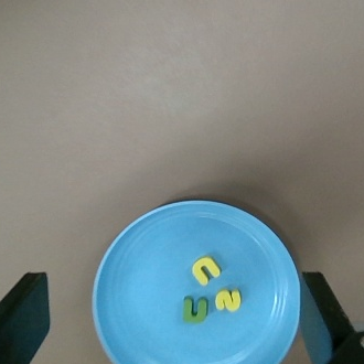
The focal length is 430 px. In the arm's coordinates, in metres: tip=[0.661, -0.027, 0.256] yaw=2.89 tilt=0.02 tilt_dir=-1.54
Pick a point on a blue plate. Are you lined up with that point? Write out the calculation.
Blue plate: at (121, 291)
Where the gripper would land: (195, 165)
Offset right in the image ≈ -0.074 m
Offset up in the image ≈ -0.122 m
Image right, in the arm's axes = (cos(yaw), sin(yaw)) = (cos(2.89), sin(2.89)) = (-0.969, 0.249)
Image up, in the arm's axes = (-sin(yaw), cos(yaw)) = (-0.249, -0.969)
Move = offset right × image right + offset up × image up = -0.074 × (-0.969, 0.249) + (-0.122) × (-0.249, -0.969) = (0.102, 0.100) m
Goal = tip + move = (0.661, -0.027) + (0.102, 0.100) = (0.763, 0.073) m
Length of the move = √(0.102² + 0.100²) = 0.143 m
Lined up (within 0.02 m)? 0.143 ≥ 0.02, so no
